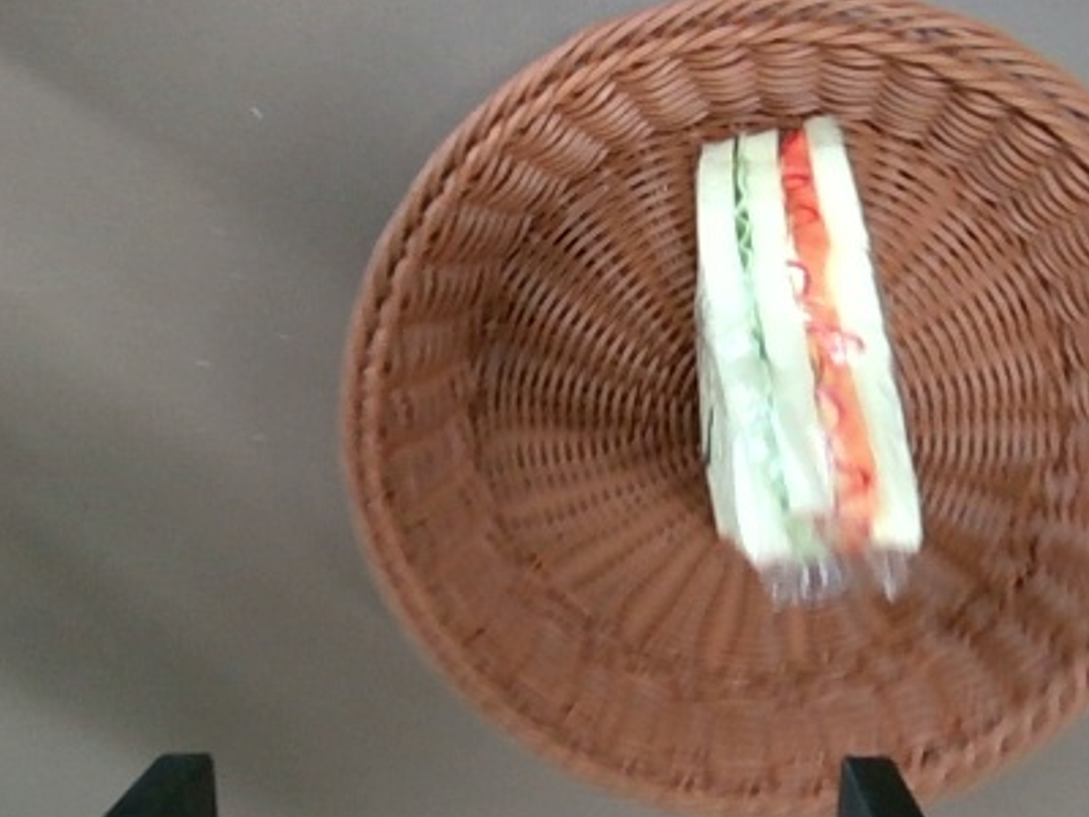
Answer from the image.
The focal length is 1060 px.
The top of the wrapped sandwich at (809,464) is 13 cm above the tabletop.
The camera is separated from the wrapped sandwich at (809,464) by 29 cm.
